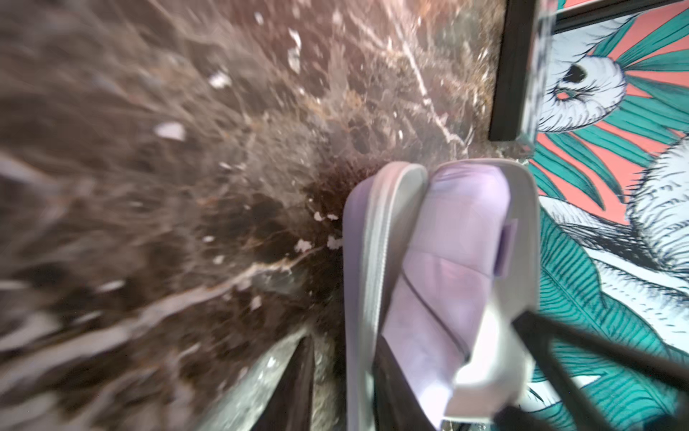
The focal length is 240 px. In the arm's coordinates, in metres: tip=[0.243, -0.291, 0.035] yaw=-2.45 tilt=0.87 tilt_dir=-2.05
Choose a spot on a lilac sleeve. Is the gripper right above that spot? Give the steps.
Lilac sleeve: at (374, 239)
Where the gripper would land: (338, 346)
Gap right in the image: about 0.003 m
Gap up in the image: about 0.043 m
Image right, in the arm's axes = (cos(yaw), sin(yaw)) = (cos(-2.45), sin(-2.45)) = (-0.770, -0.638)
Image up, in the arm's axes = (-sin(yaw), cos(yaw)) = (0.638, -0.770)
Move = gap right * image right + gap up * image up = 0.003 * (-0.770, -0.638) + 0.043 * (0.638, -0.770) = (0.025, -0.035) m
Goal = tip + move = (0.243, -0.291) + (0.025, -0.035) = (0.268, -0.326) m
Length of the move = sqrt(0.025^2 + (-0.035)^2) = 0.043 m
Lined up (within 0.02 m)? 0.043 >= 0.02, so no
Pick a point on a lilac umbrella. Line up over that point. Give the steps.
Lilac umbrella: at (455, 239)
Where the gripper would land: (338, 346)
Gap right in the image: about 0.060 m
Gap up in the image: about 0.032 m
Image right, in the arm's axes = (cos(yaw), sin(yaw)) = (cos(-2.45), sin(-2.45)) = (-0.770, -0.638)
Image up, in the arm's axes = (-sin(yaw), cos(yaw)) = (0.638, -0.770)
Move = gap right * image right + gap up * image up = 0.060 * (-0.770, -0.638) + 0.032 * (0.638, -0.770) = (-0.026, -0.063) m
Goal = tip + move = (0.243, -0.291) + (-0.026, -0.063) = (0.217, -0.354) m
Length of the move = sqrt((-0.026)^2 + (-0.063)^2) = 0.068 m
Lined up before moving (within 0.02 m)? 0.068 >= 0.02, so no
